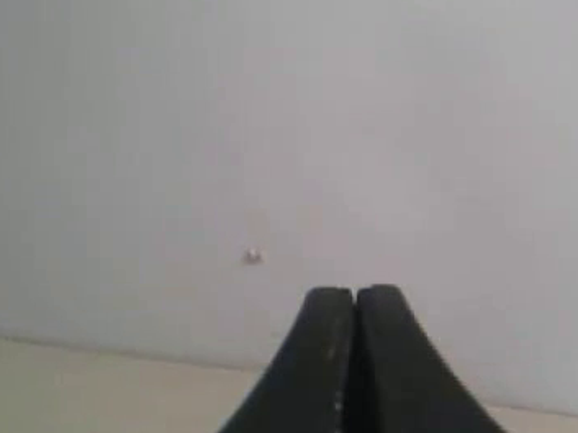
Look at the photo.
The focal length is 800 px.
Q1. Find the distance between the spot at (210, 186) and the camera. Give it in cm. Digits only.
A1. 75.6

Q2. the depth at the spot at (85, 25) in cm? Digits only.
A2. 73.7

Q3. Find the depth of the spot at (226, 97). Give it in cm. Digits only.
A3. 70.8

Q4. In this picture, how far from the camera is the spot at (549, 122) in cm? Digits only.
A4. 59.7

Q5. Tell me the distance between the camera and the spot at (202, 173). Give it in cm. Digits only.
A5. 75.4

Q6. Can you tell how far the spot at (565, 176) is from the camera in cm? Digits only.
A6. 60.9

